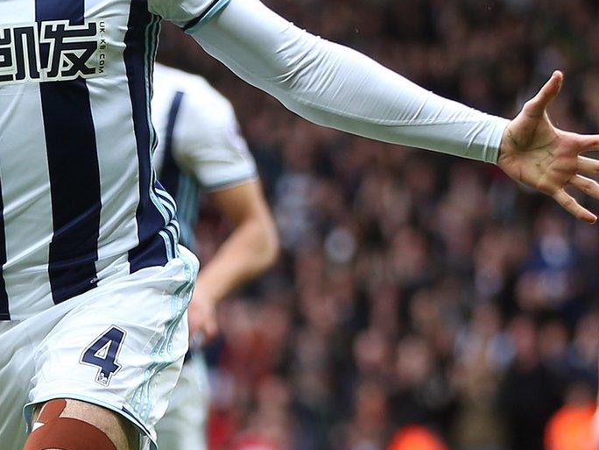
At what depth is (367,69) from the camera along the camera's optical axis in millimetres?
5312

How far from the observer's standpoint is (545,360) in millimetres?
18454

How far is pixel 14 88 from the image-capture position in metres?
5.23

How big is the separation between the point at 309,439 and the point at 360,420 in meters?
0.58

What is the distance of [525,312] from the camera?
18.9 m

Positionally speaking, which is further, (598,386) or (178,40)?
(178,40)

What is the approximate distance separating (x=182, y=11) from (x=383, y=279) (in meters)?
14.6

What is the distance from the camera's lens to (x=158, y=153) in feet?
25.2

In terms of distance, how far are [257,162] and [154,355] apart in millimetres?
16295

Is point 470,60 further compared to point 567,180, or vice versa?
point 470,60

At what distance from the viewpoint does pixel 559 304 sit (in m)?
18.7

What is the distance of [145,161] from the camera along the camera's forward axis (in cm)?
542

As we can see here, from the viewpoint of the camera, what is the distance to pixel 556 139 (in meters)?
5.15

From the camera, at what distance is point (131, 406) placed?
16.9 feet

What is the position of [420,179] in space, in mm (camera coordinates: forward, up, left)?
(20530, 400, -1060)

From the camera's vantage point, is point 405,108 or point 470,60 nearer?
point 405,108

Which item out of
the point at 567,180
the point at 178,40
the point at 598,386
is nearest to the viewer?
the point at 567,180

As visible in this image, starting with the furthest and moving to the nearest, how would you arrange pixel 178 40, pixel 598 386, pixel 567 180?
pixel 178 40 > pixel 598 386 > pixel 567 180

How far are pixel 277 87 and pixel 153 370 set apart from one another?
2.38 feet

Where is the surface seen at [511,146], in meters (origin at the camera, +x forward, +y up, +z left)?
(5.17, 0.17, -0.47)

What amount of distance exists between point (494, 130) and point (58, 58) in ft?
3.24

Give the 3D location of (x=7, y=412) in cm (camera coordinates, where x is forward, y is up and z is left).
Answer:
(539, -44, 68)

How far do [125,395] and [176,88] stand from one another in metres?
3.09
